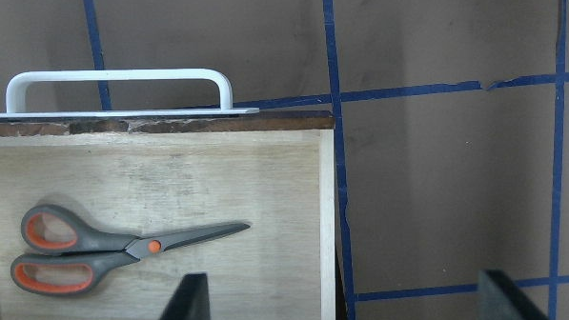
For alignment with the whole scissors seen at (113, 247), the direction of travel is left.
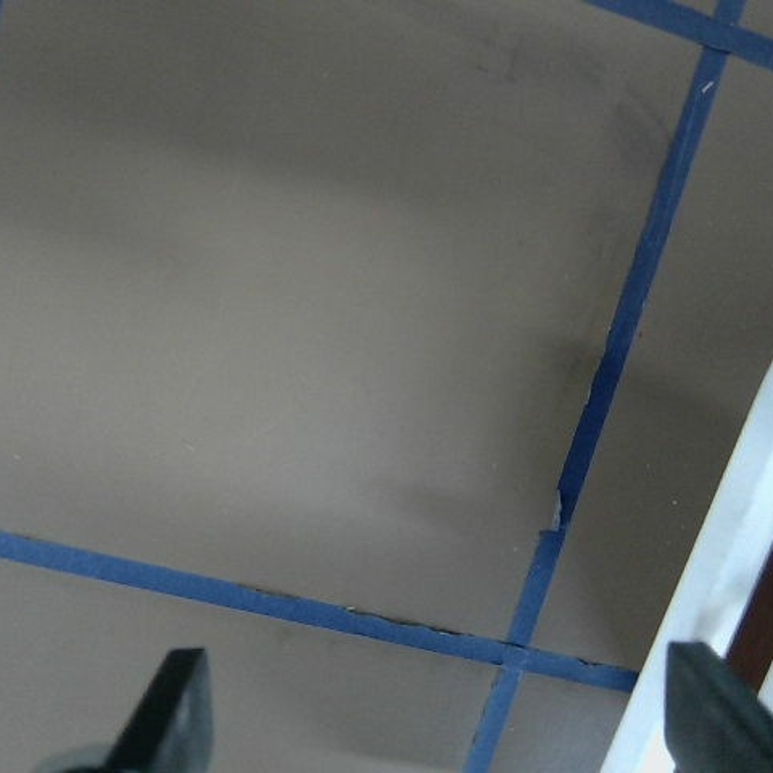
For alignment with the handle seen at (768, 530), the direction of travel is right.
